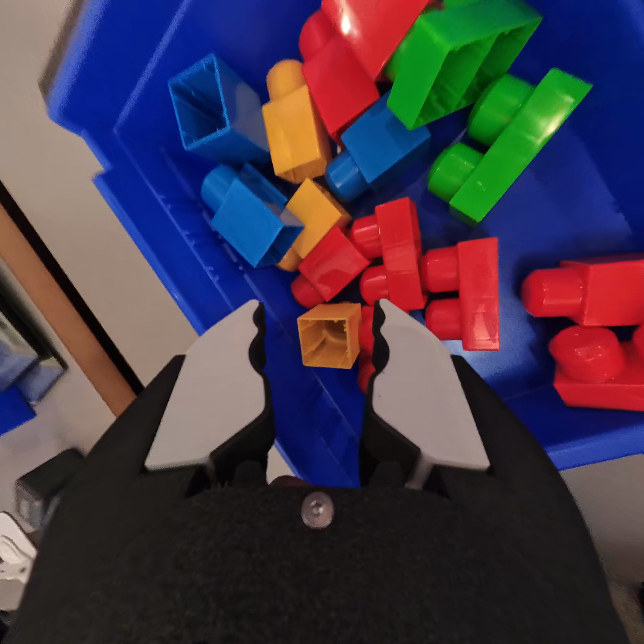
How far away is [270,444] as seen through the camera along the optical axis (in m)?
0.08

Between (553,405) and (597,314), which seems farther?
(553,405)

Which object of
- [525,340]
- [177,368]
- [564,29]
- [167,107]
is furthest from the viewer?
[525,340]

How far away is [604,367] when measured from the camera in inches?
5.23

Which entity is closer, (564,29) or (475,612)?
(475,612)

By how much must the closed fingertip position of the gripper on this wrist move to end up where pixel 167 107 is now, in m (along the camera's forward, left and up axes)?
(0.006, 0.085, 0.109)

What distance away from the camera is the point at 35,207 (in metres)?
0.30

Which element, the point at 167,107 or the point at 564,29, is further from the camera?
the point at 167,107

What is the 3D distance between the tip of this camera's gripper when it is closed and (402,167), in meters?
0.10

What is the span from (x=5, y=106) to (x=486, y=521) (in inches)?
18.98

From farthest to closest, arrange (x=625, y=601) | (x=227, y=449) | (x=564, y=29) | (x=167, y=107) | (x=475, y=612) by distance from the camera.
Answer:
1. (x=625, y=601)
2. (x=167, y=107)
3. (x=564, y=29)
4. (x=227, y=449)
5. (x=475, y=612)

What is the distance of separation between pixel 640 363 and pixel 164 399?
205mm

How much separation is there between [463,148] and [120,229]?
30.1 cm

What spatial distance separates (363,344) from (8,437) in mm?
617

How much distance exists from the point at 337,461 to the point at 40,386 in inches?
15.71

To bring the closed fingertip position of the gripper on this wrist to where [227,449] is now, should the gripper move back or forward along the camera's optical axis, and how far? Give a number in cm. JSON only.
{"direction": "back", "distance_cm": 8.0}

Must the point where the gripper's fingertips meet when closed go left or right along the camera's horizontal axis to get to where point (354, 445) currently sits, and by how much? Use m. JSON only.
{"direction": "right", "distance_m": 0.023}

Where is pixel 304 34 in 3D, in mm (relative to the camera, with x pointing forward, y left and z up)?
(145, 9, 154)

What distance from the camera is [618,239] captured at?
0.487 feet

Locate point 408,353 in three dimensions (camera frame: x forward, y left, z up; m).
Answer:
(0.091, -0.029, -0.011)

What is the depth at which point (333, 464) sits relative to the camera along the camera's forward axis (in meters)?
0.16

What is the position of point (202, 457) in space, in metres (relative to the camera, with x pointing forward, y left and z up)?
(0.061, 0.027, -0.030)

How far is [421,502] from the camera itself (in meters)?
0.05

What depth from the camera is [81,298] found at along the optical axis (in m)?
0.34

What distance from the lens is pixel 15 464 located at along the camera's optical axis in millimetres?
457

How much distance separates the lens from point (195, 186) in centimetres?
17.4
